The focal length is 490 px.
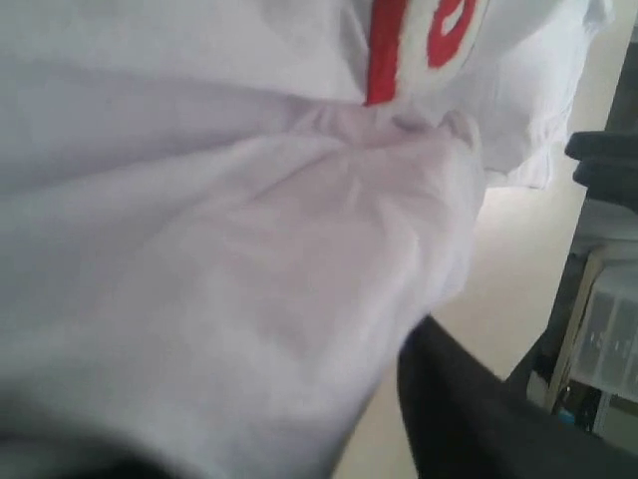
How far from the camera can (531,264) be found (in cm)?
63.8

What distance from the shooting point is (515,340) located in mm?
696

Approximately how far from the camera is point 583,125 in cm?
66.4

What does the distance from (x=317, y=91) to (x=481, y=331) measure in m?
0.402

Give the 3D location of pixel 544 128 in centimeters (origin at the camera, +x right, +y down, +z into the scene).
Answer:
(19.7, -7.7, 42.9)

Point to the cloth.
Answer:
(249, 279)

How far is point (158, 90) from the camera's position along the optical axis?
0.385 ft

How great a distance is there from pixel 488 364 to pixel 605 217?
177.0cm

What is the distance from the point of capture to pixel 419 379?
10.2 centimetres

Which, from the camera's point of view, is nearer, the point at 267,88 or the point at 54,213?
the point at 54,213

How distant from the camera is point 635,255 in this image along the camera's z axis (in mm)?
2028

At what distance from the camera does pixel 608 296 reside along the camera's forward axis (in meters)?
1.707

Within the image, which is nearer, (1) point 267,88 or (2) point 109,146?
(2) point 109,146

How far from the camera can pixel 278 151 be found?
0.516 ft

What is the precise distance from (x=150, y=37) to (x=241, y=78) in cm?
3.1

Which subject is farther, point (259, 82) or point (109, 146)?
point (259, 82)

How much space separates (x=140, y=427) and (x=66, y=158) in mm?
60

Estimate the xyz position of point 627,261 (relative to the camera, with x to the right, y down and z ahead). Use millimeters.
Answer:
(1282, 184, 2051)
